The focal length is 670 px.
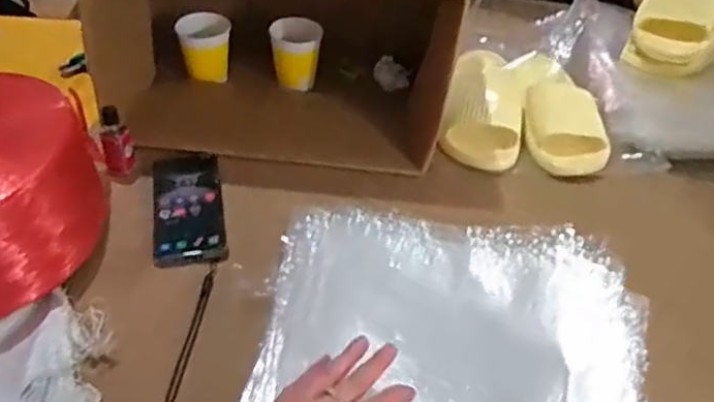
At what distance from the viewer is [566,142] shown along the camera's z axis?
0.848 metres

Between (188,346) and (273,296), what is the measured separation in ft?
0.296

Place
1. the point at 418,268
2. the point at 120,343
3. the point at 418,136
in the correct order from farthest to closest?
the point at 418,136 → the point at 418,268 → the point at 120,343

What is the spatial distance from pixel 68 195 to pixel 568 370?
49.7cm

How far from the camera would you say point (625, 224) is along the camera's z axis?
2.597ft

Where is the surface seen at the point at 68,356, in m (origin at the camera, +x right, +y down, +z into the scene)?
(-0.256, 0.137, 0.587)

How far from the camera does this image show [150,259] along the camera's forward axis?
0.679 metres

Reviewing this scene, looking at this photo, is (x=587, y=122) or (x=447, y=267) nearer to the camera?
(x=447, y=267)

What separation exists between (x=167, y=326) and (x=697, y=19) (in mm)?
815

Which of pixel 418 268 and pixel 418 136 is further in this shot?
pixel 418 136

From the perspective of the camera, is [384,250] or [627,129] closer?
[384,250]

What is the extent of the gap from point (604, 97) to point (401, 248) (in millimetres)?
442

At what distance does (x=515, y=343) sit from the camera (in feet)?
2.041

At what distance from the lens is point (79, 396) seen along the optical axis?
568 mm

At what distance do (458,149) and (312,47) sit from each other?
0.240m

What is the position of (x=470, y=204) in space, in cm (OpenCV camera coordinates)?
(13.3, 0.4, 78.8)

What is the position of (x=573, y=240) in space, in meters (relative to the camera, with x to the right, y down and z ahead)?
(0.223, 0.040, 0.694)

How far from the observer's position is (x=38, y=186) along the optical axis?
596 mm

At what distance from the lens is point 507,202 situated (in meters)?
0.799

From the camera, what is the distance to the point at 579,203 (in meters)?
0.820

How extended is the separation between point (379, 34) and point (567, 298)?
46.7cm

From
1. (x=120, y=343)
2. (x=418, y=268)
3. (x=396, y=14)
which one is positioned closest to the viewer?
(x=120, y=343)

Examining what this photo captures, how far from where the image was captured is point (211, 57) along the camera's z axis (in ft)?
2.942
